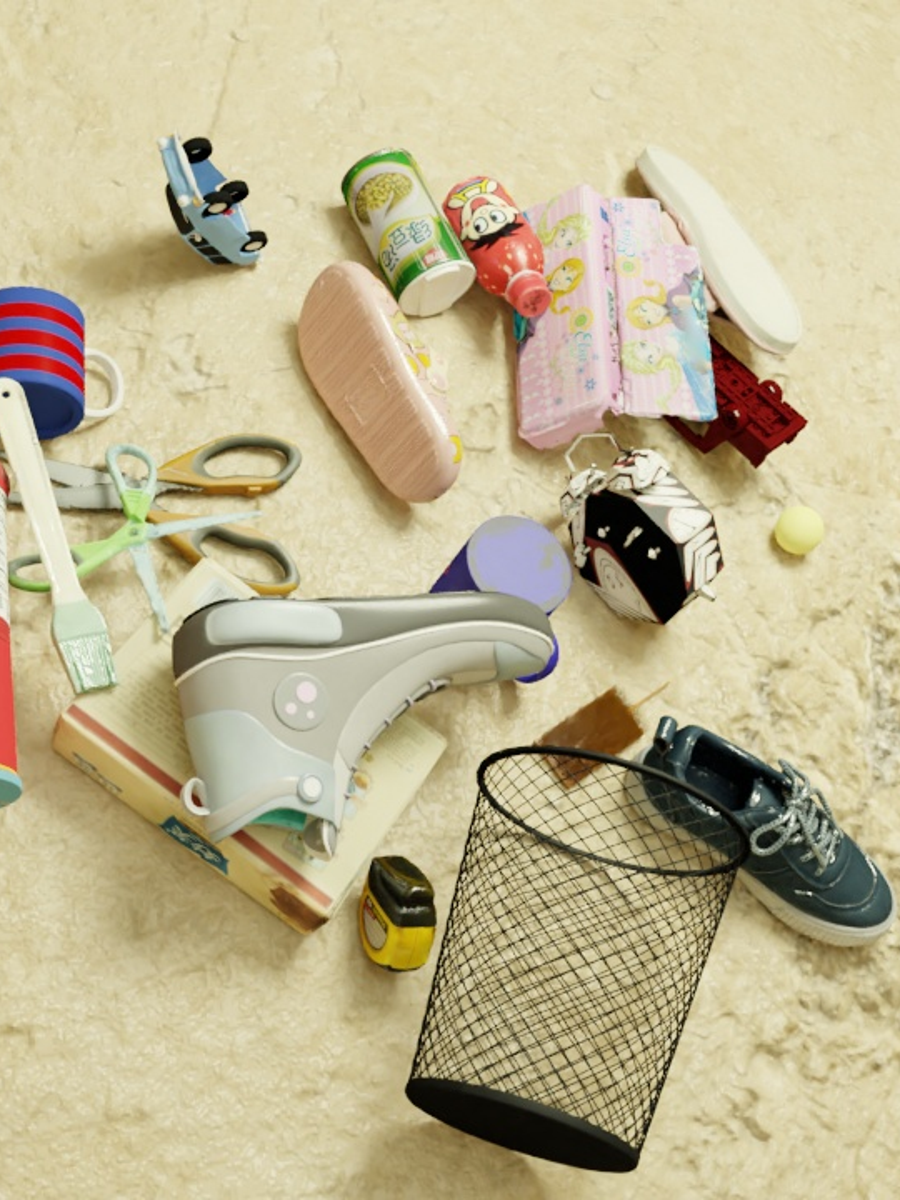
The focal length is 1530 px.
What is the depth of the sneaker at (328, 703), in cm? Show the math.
Edge pixels: (171, 664), (555, 664)
Actual span across the line of sight ≈ 24.0 cm
Span in the image = 555 - 171 = 384 px
Depth = focal length * actual span / span in the image = 1530 * 24.0 / 384 = 95.6 cm
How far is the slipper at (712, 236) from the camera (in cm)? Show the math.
Edge pixels: (643, 150), (792, 349)
Actual span across the line of sight ≈ 21.8 cm
Span in the image = sqrt((792 - 643)^2 + (349 - 150)^2) = 249 px
Depth = focal length * actual span / span in the image = 1530 * 21.8 / 249 = 134.0 cm
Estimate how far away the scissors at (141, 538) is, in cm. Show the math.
Edge pixels: (139, 446), (27, 592)
Actual span across the line of sight ≈ 12.1 cm
Span in the image = sqrt((139 - 27)^2 + (592 - 446)^2) = 184 px
Depth = focal length * actual span / span in the image = 1530 * 12.1 / 184 = 100.6 cm
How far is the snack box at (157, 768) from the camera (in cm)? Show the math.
Edge pixels: (119, 648), (381, 845)
Actual span across the line of sight ≈ 21.3 cm
Span in the image = sqrt((381 - 119)^2 + (845 - 648)^2) = 328 px
Depth = focal length * actual span / span in the image = 1530 * 21.3 / 328 = 99.4 cm
